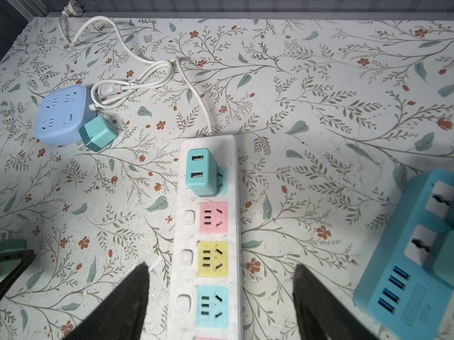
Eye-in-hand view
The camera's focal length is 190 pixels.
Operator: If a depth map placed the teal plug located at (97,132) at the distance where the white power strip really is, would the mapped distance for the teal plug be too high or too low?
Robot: too low
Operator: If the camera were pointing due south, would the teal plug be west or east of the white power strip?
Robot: east
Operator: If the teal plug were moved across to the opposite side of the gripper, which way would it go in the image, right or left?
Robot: right
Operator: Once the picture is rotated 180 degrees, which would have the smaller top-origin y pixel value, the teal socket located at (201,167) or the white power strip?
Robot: the white power strip
